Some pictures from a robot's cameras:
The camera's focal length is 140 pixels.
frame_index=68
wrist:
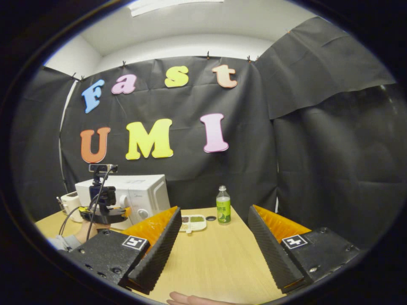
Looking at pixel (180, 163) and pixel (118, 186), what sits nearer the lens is pixel (118, 186).
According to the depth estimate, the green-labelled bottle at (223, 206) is 53cm from the camera.
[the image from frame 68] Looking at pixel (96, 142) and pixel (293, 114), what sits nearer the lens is pixel (293, 114).
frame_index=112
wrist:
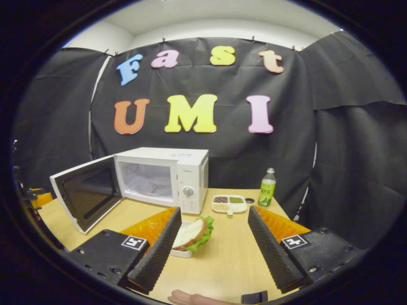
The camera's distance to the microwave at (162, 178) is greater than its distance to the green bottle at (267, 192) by 29cm.
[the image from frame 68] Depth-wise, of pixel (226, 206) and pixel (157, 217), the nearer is pixel (157, 217).
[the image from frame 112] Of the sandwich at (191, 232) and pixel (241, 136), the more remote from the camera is pixel (241, 136).
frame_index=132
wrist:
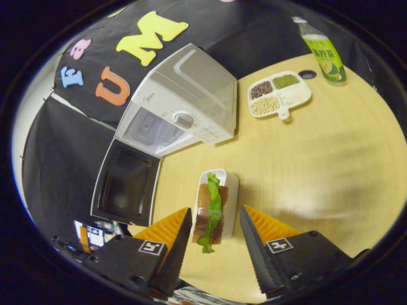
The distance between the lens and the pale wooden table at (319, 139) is 17cm.
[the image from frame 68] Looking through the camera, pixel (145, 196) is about 45cm away.
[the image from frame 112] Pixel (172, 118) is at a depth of 92cm.
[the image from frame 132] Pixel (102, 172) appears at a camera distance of 41cm.
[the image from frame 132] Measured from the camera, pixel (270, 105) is 27cm away.
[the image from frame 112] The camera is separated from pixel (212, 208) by 55cm.
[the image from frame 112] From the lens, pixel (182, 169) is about 47cm away.
